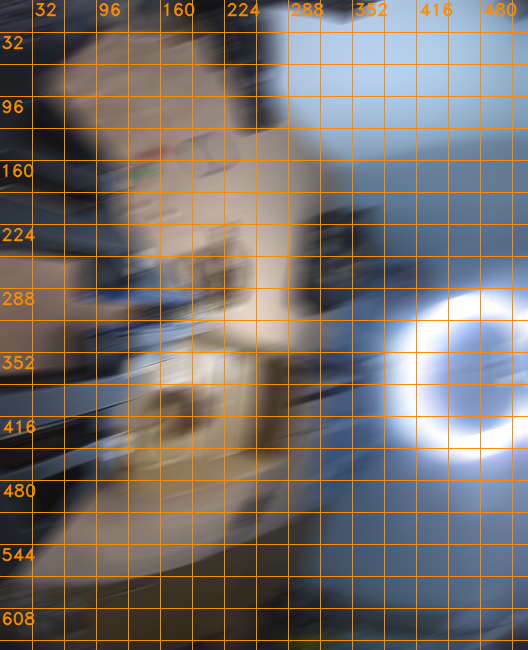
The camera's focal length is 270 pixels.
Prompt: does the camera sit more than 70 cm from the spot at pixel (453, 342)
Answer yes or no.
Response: No

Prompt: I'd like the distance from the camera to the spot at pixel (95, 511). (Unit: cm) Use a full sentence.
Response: Seen from the camera, the spot at pixel (95, 511) lies at a depth of 19.9 cm.

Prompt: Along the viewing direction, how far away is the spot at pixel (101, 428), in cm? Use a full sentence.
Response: The range from the camera to the spot at pixel (101, 428) is 6.6 cm.

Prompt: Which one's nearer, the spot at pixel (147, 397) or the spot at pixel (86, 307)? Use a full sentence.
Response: For the spot at pixel (147, 397) versus the spot at pixel (86, 307), closer to the camera is the spot at pixel (86, 307).

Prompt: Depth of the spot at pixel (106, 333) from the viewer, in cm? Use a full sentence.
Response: Seen from the camera, the spot at pixel (106, 333) lies at a depth of 7.1 cm.

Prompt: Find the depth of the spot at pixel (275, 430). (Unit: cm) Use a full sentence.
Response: The range from the camera to the spot at pixel (275, 430) is 39.6 cm.

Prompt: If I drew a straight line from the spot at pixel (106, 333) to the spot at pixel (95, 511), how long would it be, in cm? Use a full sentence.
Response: The vector from the spot at pixel (106, 333) to the spot at pixel (95, 511) has a length of 28.8 cm.

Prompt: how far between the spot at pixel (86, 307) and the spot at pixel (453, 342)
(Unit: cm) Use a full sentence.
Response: As the crow flies, the spot at pixel (86, 307) to the spot at pixel (453, 342) is 49.7 cm.

